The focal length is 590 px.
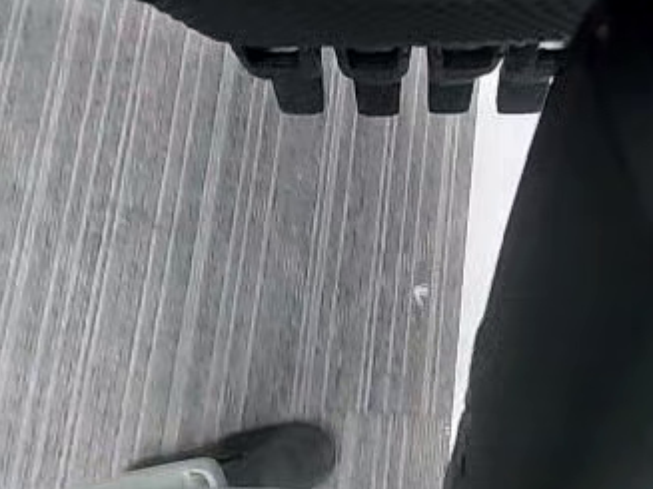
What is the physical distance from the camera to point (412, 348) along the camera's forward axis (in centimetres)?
61.6

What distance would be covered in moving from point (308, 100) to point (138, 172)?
515 mm

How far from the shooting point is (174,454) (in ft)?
1.927

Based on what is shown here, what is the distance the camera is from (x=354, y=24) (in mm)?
69

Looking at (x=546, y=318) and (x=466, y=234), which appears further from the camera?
(x=466, y=234)

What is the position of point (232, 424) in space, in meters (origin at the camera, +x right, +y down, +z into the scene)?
(-0.087, 0.171, 0.594)

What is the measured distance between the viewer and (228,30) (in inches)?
3.04

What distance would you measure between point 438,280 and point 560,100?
1.909ft

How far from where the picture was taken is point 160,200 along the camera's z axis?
0.612 meters

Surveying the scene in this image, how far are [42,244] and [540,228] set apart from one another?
60.9 centimetres

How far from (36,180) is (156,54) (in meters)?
0.169

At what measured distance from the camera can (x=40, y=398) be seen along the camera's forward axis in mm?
581

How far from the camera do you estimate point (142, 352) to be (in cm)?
59.3

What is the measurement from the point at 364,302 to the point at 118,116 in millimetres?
308

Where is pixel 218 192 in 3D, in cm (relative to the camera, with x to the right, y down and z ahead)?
(-10.7, -5.4, 61.8)

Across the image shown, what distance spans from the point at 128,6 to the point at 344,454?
505mm

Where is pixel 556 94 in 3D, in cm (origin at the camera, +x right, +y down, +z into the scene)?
(2.3, -1.5, 5.7)

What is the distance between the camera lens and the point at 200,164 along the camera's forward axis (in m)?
0.620

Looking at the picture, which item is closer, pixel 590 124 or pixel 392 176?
pixel 590 124

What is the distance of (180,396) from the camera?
1.942 feet
